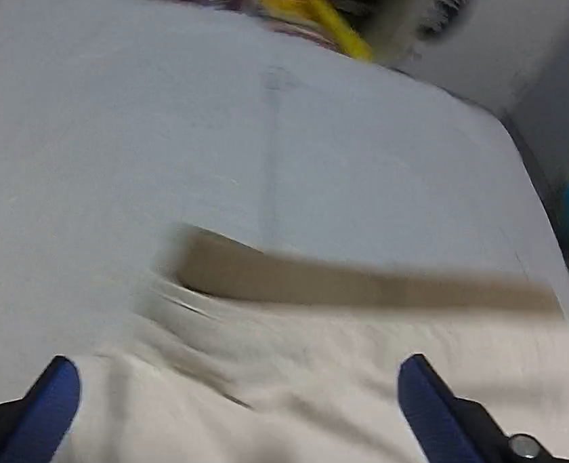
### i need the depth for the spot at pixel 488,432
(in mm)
76 mm.

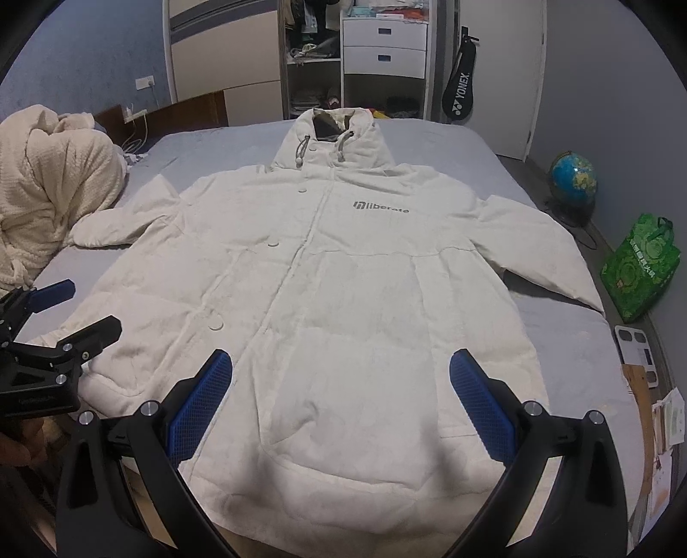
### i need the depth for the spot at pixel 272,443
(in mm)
149 mm.

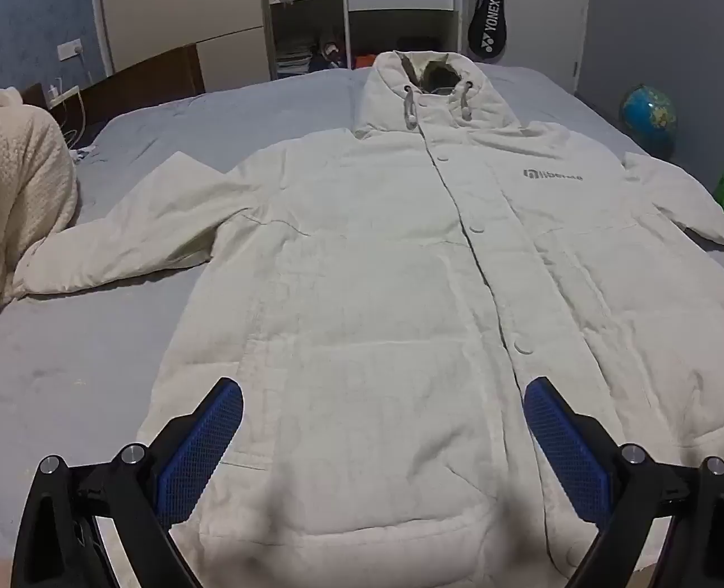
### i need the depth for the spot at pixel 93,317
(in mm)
299 mm.

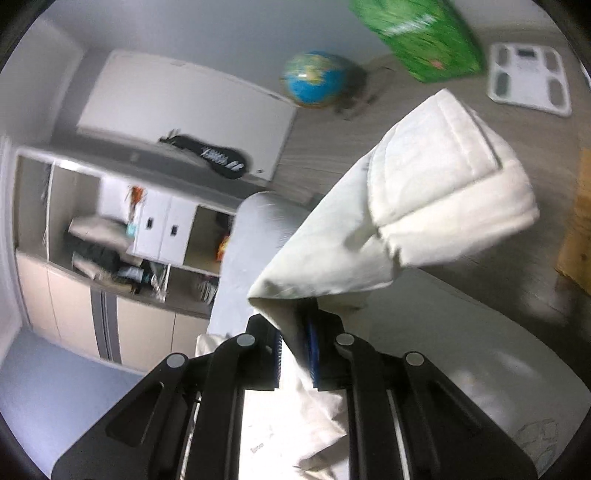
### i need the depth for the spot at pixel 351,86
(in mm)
970 mm.

